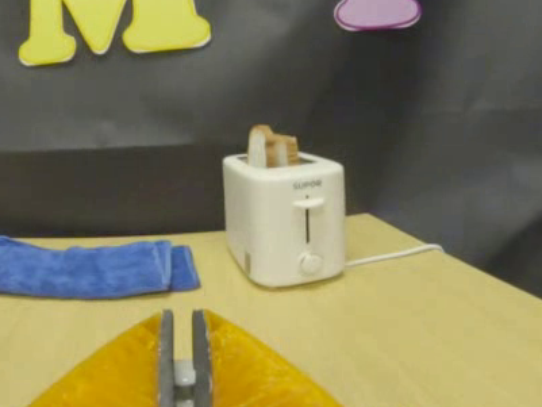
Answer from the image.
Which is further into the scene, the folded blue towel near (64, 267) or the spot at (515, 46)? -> spot at (515, 46)
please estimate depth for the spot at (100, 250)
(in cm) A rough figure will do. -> 61
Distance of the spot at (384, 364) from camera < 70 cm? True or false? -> True
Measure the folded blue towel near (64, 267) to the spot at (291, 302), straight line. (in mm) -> 309
